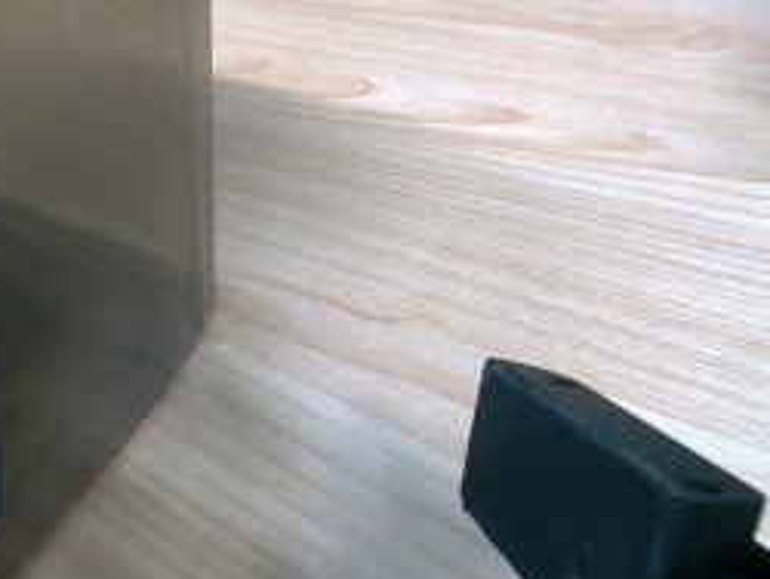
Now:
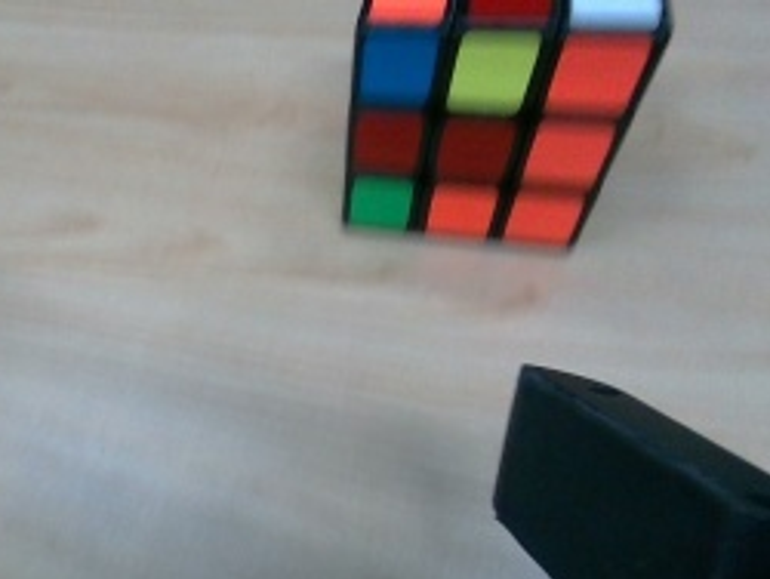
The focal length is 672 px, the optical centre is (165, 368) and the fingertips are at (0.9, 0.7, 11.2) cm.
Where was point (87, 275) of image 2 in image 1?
[524, 160]
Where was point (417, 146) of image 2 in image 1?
out of view
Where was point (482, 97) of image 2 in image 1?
out of view
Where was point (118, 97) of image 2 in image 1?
[518, 12]
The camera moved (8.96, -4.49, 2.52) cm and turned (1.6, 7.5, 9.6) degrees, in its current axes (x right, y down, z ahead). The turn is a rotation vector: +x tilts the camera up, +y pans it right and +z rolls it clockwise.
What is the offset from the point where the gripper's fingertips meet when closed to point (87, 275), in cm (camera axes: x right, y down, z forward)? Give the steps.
Match in image 1: (524, 160)
Lens distortion: small
Corrected for the turn = (524, 160) rotated by (-1.6, -7.5, -9.6) degrees = (381, 145)
Shift in x = 381 − 87 = 294 px
Pixels from centre = 381 − 165 = 216 px
Depth = (focal length × move right − pixels from centre × move ahead) ÷ shift = (672 × 8.96 − 216 × 2.52) ÷ 294 = (6021.12 − 544.32) ÷ 294 = 5476.8 ÷ 294 = 18.6 cm
Right of the camera = (x − centre x) × depth ÷ focal length = (87 − 165) × 18.6 ÷ 672 = -2.2 cm
Down from the camera = (y − centre y) × depth ÷ focal length = (275 − 368) × 18.6 ÷ 672 = -2.6 cm
From the fingertips = (right, down, depth) − fingertips = (-2.2, -2.6, 18.6) − (0.9, 0.7, 11.2) = (-3.1, -3.3, 7.4) cm
Between the fingers? no
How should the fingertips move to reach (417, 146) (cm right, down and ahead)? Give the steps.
Match in image 1: out of view, so can't triangulate
Depth by eye ≈ 15.3 cm
Right of the camera = (x − centre x) × depth ÷ focal length = (417 − 165) × 15.3 ÷ 672 = 5.7 cm
Down from the camera = (y − centre y) × depth ÷ focal length = (146 − 368) × 15.3 ÷ 672 = -5.1 cm
From the fingertips = (right, down, depth) − fingertips = (5.7, -5.1, 15.3) − (0.9, 0.7, 11.2) = (4.8, -5.8, 4.1) cm
Between the fingers? no
